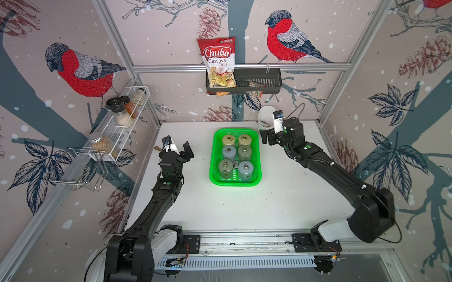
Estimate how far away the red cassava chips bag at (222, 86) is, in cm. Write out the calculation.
Edge pixels: (209, 87), (236, 86)
Real size: about 14.1 cm
Apparent size = sqrt((236 - 209)^2 + (87 - 86)^2) = 27 px
Focal length: about 170 px
Depth = focal length * real size / apparent size = 170 * 14.1 / 27 = 88.8 cm
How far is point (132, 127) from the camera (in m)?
0.784
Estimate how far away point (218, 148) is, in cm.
106.5
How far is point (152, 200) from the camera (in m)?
0.541
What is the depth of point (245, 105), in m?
1.191
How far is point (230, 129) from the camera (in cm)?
104.8
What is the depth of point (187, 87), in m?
1.082
